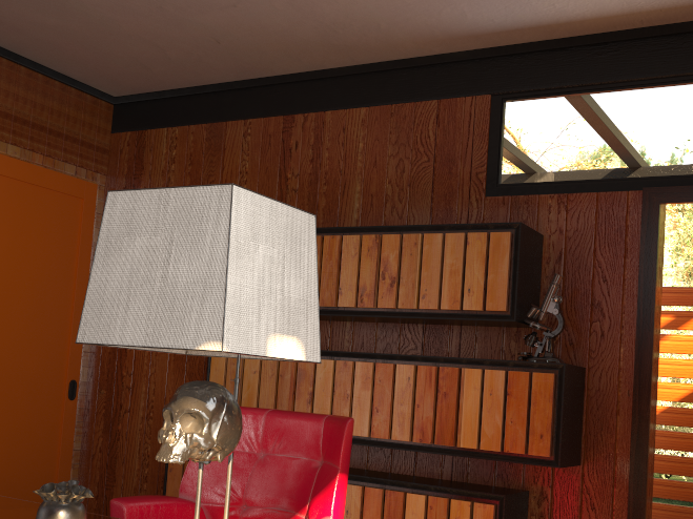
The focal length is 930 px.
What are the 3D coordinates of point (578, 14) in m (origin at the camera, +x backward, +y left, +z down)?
(-3.80, -0.90, -0.96)

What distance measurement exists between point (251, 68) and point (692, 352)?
3.89m

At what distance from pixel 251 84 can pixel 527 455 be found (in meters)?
2.35

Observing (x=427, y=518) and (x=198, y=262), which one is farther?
(x=427, y=518)

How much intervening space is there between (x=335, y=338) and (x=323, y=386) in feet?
1.34

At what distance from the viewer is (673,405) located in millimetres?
11627

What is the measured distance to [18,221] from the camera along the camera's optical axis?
183 inches

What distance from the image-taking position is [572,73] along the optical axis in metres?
4.02

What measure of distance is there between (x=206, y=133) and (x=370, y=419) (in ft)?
6.14

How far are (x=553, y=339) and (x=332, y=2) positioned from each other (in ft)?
5.24

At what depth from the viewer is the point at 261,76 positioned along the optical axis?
4736 mm

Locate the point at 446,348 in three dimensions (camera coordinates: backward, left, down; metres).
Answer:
(-4.09, -0.43, 0.39)

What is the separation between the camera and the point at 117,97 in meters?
5.21

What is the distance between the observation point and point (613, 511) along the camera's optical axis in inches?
144

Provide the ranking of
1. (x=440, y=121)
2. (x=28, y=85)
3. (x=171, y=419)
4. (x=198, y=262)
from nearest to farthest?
(x=198, y=262) < (x=171, y=419) < (x=440, y=121) < (x=28, y=85)

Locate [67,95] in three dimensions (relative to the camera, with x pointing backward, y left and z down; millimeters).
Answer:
(-4929, 1486, -879)

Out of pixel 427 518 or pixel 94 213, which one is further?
pixel 94 213

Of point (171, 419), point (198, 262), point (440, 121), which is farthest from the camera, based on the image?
point (440, 121)

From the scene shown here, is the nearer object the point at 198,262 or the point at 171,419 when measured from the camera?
the point at 198,262

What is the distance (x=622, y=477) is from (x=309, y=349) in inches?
94.0

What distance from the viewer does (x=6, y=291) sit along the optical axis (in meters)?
4.56

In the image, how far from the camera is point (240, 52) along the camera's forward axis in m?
4.41

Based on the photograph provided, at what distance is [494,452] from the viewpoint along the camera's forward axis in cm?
362
